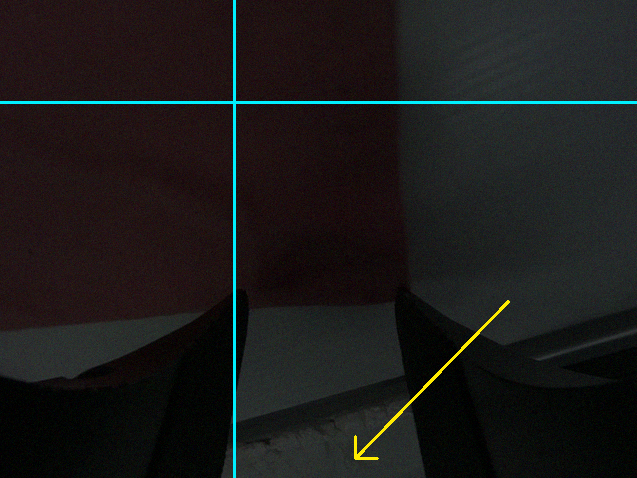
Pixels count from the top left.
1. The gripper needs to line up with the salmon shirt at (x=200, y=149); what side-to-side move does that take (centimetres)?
4.2 centimetres to the left to line up with the salmon shirt at (x=200, y=149).
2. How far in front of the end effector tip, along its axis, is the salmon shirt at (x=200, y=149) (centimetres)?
Close to 2.9 centimetres.
